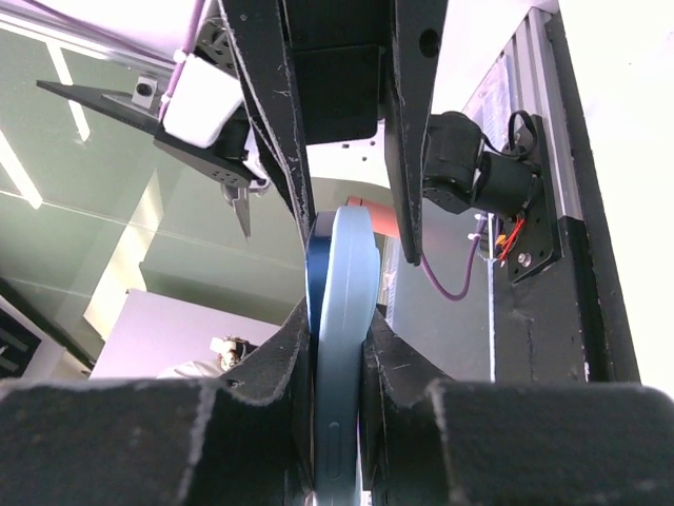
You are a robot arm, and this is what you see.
[request] Is the case at (348, 316) out past 250 millimeters from the camera? (yes/no)
[reply] No.
[request] Is point (39, 337) out past 6000 millimeters from the camera? (yes/no)
[reply] No.
[request] Is point (547, 161) out past 1000 millimeters from the camera? (yes/no)
[reply] No.
[request] Is point (273, 15) out past 100 millimeters from the camera? (yes/no)
[reply] Yes.
